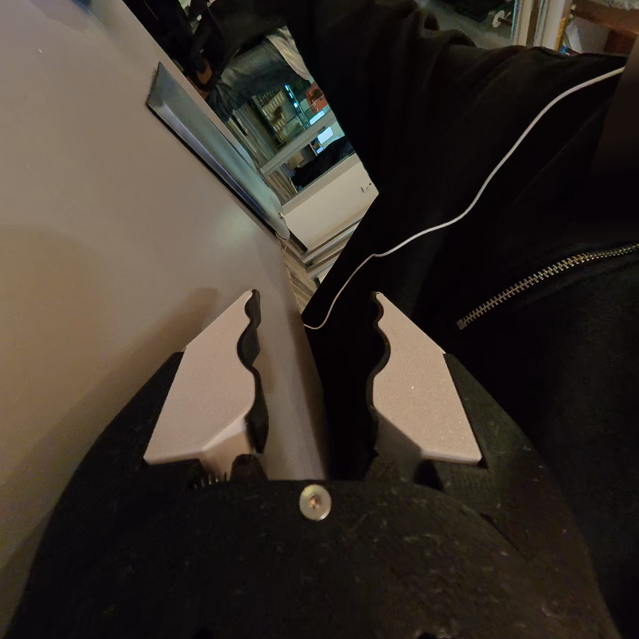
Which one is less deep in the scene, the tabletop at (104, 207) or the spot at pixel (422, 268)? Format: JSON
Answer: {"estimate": "tabletop at (104, 207)"}
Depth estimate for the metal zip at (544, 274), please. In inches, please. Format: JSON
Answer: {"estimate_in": 7.7}
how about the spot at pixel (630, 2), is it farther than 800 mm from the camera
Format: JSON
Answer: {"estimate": true}
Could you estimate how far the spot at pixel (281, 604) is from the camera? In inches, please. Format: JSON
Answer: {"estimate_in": 1.5}
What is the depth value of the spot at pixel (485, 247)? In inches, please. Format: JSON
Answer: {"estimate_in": 9.1}
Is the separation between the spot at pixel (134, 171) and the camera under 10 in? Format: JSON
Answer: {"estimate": true}
